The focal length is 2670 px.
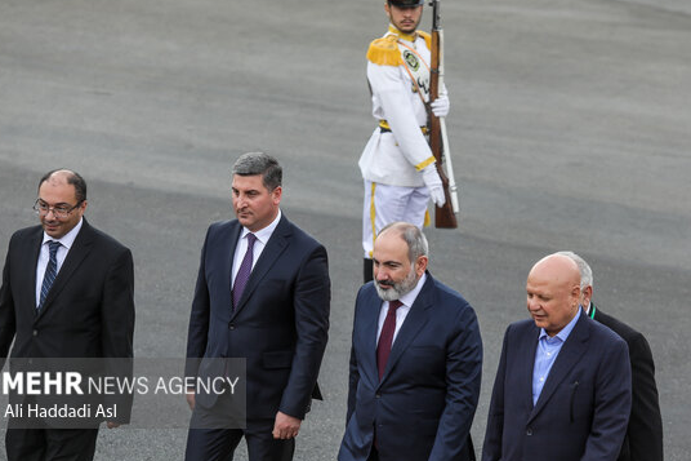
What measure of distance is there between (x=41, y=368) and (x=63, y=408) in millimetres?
228

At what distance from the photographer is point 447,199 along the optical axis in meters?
19.5

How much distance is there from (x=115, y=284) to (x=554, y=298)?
9.77 ft

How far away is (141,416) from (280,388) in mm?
3798

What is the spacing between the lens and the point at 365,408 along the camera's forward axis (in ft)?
40.2

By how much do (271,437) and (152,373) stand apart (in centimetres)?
524

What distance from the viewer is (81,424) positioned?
43.5 feet

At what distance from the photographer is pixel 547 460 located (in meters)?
11.1

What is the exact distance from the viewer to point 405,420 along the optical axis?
12.1 m

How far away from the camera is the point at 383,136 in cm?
1947

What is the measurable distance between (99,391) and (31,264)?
72 centimetres

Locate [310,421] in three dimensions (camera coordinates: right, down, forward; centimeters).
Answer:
(-23, 121, 1695)

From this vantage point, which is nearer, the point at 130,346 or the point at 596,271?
the point at 130,346

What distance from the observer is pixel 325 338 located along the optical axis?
13.0 metres

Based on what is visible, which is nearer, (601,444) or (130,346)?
(601,444)

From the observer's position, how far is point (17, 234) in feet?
44.4

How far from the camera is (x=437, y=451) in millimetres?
11839

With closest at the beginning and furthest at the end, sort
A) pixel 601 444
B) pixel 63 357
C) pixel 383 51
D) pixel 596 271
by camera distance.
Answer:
pixel 601 444 → pixel 63 357 → pixel 383 51 → pixel 596 271

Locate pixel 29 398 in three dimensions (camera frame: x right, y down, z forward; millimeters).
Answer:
(-1558, 825, 13147)

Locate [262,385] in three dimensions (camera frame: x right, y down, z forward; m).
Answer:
(-0.41, 0.76, 13.11)

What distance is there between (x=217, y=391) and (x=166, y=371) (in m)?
5.57

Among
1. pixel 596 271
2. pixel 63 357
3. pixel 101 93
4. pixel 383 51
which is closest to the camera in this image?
pixel 63 357

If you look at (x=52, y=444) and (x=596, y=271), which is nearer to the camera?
(x=52, y=444)
